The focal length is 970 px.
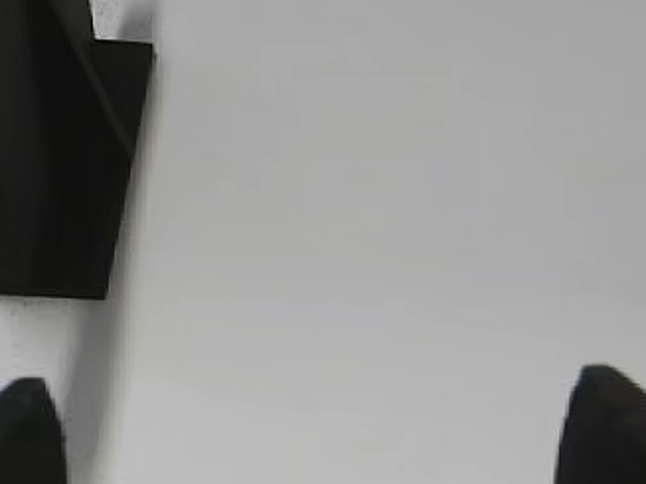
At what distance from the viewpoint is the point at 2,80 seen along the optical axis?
1.168 ft

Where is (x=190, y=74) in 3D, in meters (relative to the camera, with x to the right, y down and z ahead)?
(-0.069, -0.087, 0.504)

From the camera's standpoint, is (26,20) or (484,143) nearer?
(26,20)

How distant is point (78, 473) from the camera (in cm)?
37.0

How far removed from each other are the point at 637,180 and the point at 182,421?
25.3 cm

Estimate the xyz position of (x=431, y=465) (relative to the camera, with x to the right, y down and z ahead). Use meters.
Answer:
(0.043, 0.088, 0.382)

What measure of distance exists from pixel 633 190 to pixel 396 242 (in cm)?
12.4

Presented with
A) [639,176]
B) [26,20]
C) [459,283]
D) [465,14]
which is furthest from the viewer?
[465,14]

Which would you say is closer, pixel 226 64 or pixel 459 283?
pixel 459 283

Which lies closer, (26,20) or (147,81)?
(26,20)

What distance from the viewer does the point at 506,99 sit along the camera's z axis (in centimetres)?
50.8

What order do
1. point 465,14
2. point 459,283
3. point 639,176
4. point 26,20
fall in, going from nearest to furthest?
1. point 26,20
2. point 459,283
3. point 639,176
4. point 465,14

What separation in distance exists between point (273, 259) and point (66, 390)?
106 millimetres

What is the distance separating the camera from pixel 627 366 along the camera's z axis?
415 millimetres

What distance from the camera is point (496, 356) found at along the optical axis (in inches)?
16.28

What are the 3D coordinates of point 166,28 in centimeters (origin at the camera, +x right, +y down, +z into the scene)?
(-8.4, -11.5, 52.4)

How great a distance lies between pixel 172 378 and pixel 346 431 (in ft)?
0.24

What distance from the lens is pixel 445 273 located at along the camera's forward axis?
438 mm

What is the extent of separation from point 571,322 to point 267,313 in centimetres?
13.4

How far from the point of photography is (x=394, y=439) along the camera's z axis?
0.39m

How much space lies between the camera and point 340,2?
546 millimetres

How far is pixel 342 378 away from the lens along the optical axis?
403 millimetres

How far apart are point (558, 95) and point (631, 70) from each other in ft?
0.16
